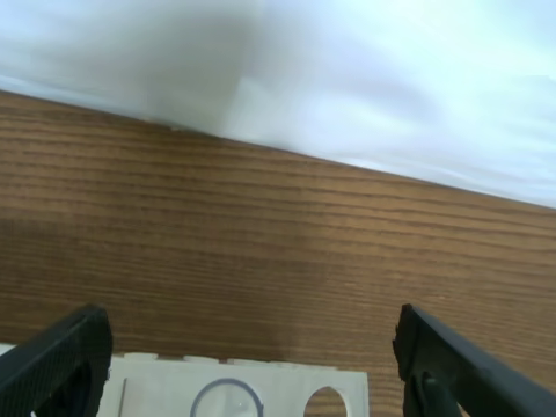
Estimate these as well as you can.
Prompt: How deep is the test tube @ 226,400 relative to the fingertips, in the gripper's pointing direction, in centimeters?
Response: 0.5 cm ahead.

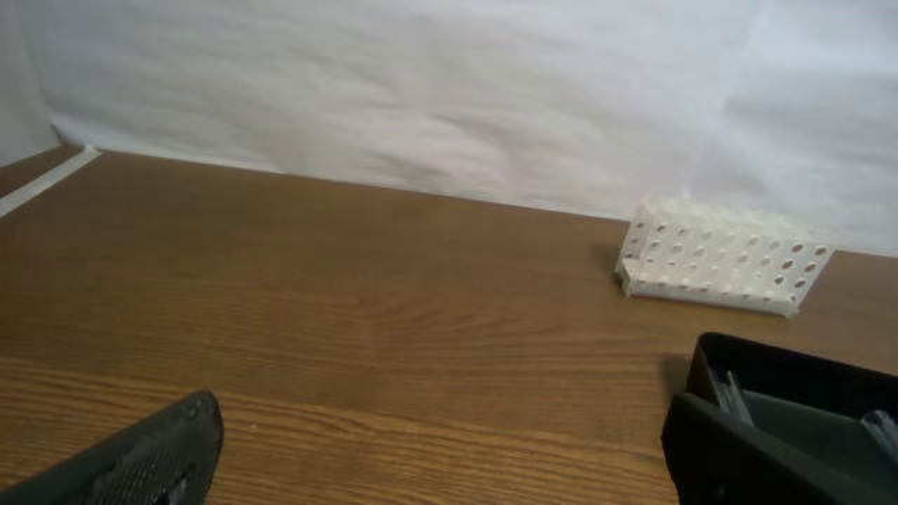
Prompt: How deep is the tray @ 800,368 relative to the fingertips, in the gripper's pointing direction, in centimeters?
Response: 21.6 cm ahead.

